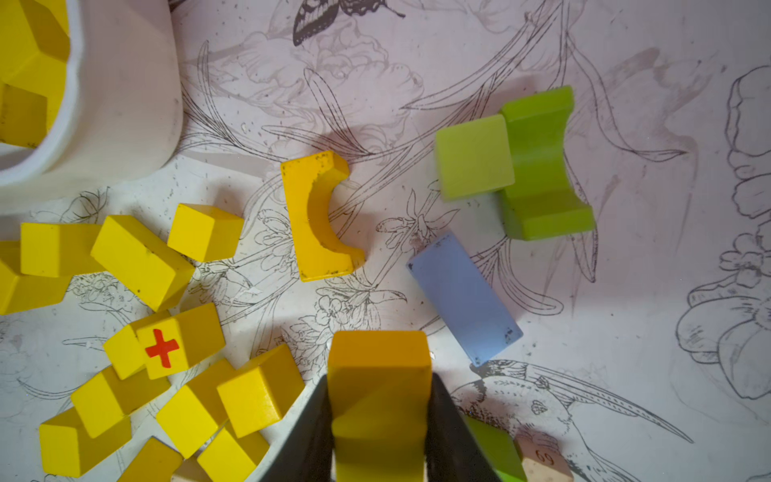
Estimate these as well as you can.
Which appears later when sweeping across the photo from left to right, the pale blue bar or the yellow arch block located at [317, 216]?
the pale blue bar
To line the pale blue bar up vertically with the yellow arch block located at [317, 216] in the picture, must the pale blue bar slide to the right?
no
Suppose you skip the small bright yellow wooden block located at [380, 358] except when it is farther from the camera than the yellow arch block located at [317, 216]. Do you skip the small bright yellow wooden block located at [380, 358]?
yes
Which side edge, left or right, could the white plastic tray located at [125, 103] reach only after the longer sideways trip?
right
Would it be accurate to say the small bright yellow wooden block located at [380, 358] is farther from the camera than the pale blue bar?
no
